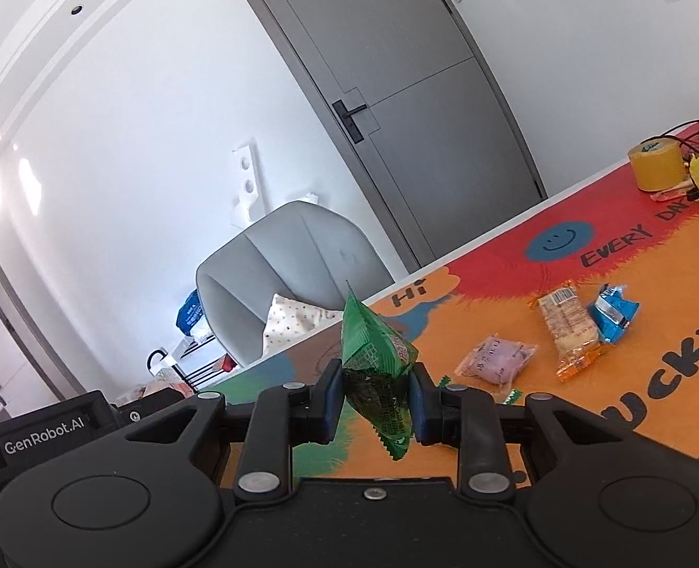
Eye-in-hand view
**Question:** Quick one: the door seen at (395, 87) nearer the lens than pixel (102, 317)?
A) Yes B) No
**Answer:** A

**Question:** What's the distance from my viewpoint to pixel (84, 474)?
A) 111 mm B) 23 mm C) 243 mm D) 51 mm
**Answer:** D

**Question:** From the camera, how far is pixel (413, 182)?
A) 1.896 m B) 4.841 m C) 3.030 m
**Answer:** A

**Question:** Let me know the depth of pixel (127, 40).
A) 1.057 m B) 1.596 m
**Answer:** B

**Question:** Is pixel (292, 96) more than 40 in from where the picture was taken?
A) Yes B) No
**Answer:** A

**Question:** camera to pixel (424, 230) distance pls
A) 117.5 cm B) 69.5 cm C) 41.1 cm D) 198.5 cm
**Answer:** D

